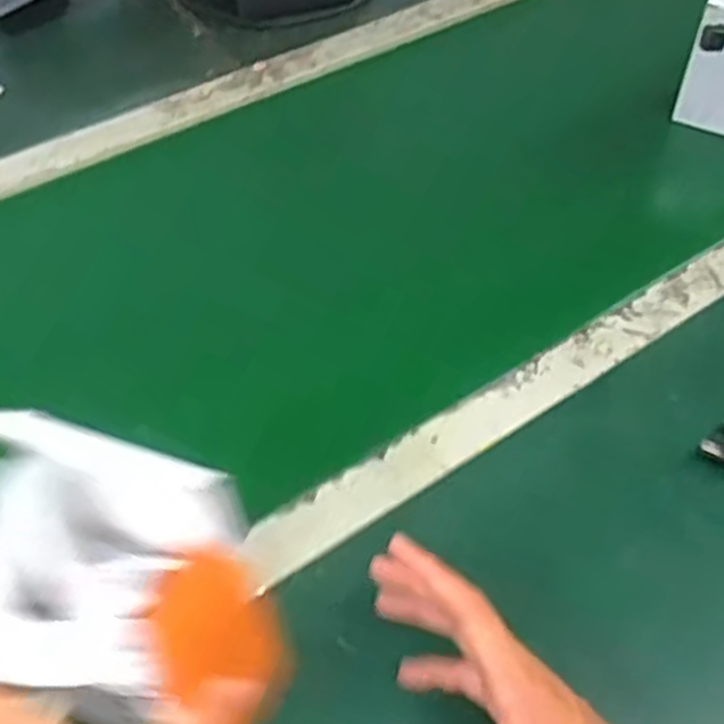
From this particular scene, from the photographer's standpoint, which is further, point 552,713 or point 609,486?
point 609,486

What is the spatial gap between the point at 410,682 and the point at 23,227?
51.9 centimetres

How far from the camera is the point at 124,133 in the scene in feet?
2.543

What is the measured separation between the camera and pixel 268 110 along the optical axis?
2.544ft

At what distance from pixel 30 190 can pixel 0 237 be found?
50 millimetres

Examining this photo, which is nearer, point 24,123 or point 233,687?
point 233,687

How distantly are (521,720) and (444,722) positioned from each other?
0.305 ft

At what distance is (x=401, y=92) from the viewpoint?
0.768 metres

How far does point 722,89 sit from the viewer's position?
0.715m

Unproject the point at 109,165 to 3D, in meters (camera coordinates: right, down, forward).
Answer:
(-0.215, -0.167, 0.754)

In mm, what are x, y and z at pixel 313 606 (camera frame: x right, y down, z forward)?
(-27, 140, 487)

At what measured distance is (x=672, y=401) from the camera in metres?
0.576

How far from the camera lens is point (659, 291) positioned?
0.626m

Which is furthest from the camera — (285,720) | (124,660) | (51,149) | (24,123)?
(24,123)

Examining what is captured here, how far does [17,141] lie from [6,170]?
0.097 m

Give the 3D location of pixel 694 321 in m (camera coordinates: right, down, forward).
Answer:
(0.243, -0.029, 0.611)

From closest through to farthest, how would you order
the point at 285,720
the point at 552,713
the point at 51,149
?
the point at 552,713 < the point at 285,720 < the point at 51,149

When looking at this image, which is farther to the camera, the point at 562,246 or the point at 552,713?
the point at 562,246

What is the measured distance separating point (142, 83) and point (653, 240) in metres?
0.522

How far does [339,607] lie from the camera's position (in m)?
0.488

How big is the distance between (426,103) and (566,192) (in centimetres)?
15.8

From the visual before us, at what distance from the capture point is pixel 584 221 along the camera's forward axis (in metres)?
0.830

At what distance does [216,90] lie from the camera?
818mm
